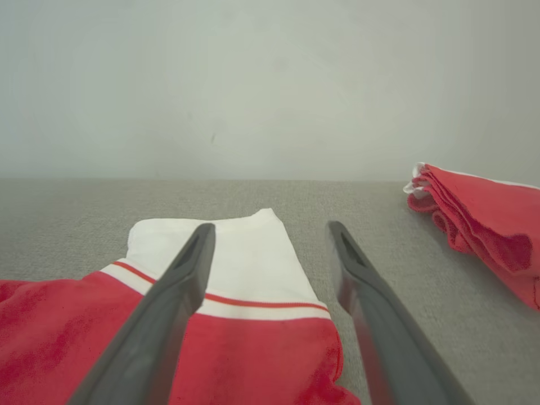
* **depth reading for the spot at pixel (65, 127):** 0.508 metres
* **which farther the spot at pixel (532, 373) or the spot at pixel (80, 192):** the spot at pixel (80, 192)
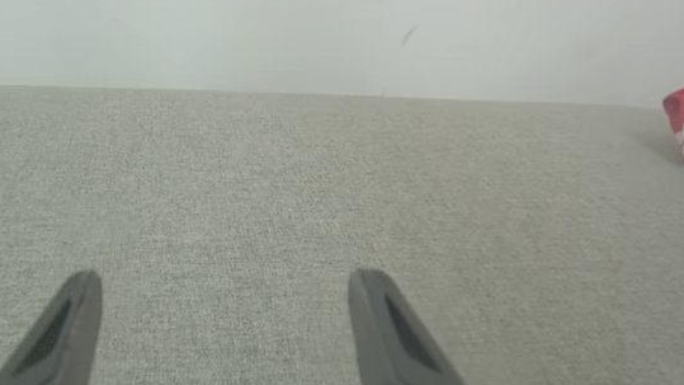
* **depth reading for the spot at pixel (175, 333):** 0.194 metres
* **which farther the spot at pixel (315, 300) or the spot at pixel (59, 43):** the spot at pixel (59, 43)
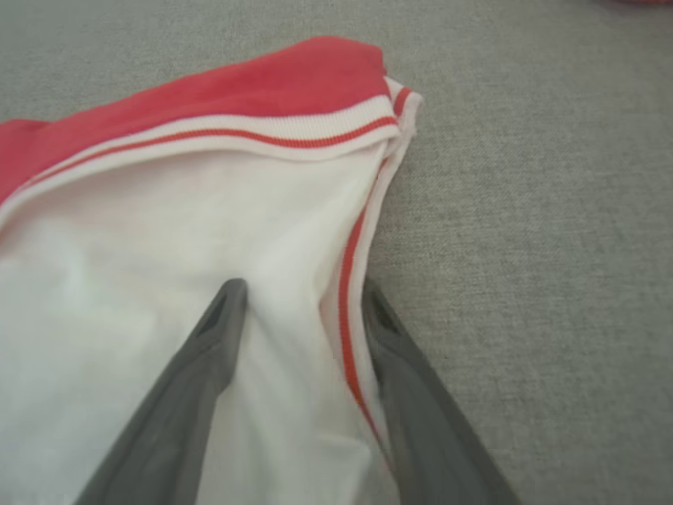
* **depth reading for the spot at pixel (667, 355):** 0.092 metres
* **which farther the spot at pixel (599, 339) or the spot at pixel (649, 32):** the spot at pixel (649, 32)
